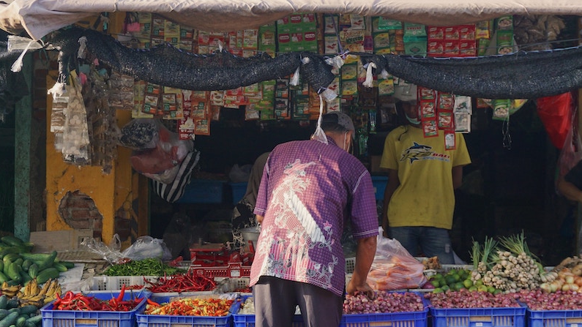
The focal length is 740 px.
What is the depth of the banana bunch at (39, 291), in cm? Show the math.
Edges: (17, 293), (61, 293)
Actual size ≈ 33.9 cm
Size in the image = 61 - 17 = 44 px
Distance from the camera = focal length * actual size / size in the image = 740 * 33.9 / 44 = 570.1 cm
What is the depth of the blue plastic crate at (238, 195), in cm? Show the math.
Edges: (233, 182), (233, 205)
Actual size ≈ 23.8 cm
Size in the image = 205 - 182 = 23 px
Distance from the camera = focal length * actual size / size in the image = 740 * 23.8 / 23 = 765.7 cm
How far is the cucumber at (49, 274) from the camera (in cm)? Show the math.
Edges: (36, 280), (59, 271)
Actual size ≈ 19.5 cm
Size in the image = sqrt((59 - 36)^2 + (280 - 271)^2) = 25 px
Distance from the camera = focal length * actual size / size in the image = 740 * 19.5 / 25 = 577.2 cm
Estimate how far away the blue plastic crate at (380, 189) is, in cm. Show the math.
Edges: (379, 175), (379, 200)
Actual size ≈ 25.7 cm
Size in the image = 200 - 175 = 25 px
Distance from the camera = focal length * actual size / size in the image = 740 * 25.7 / 25 = 760.7 cm
